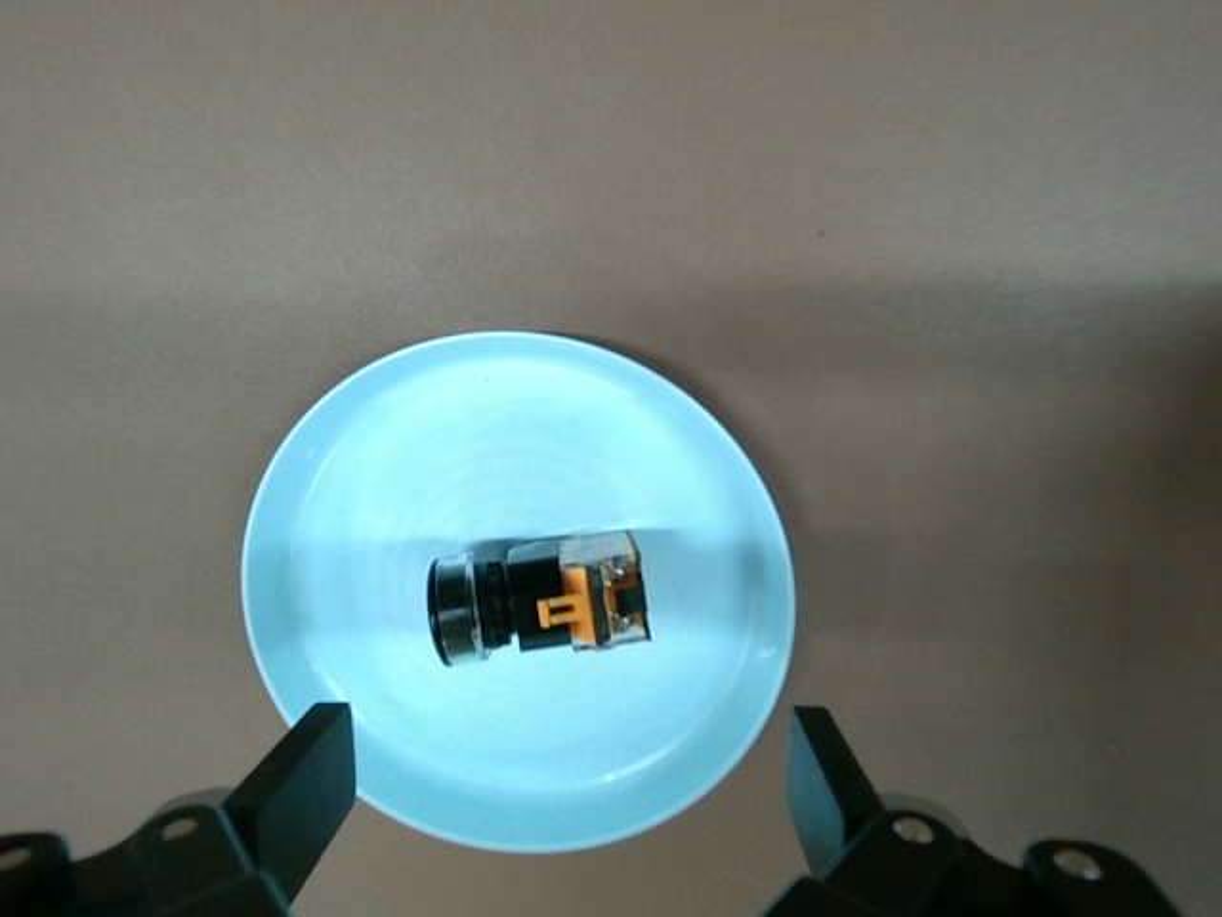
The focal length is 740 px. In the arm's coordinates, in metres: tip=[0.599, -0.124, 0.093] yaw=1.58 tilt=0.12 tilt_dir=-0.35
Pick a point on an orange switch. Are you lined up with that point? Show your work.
Orange switch: pixel (543, 604)
Where the gripper would land: (591, 630)
Gap right in the picture: about -0.014 m
Gap up in the picture: about 0.008 m
Picture right, in the arm's axes = (cos(yaw), sin(yaw)) = (cos(1.58), sin(1.58)) = (-0.009, 1.000)
Picture up, in the arm's axes = (-sin(yaw), cos(yaw)) = (-1.000, -0.009)
Move = gap right * picture right + gap up * picture up = -0.014 * (-0.009, 1.000) + 0.008 * (-1.000, -0.009) = (-0.008, -0.014) m
Goal = tip + move = (0.599, -0.124) + (-0.008, -0.014) = (0.591, -0.138) m
Distance to move = sqrt((-0.008)^2 + (-0.014)^2) = 0.016 m
Lined up (within 0.02 m)? 0.016 < 0.02, so yes
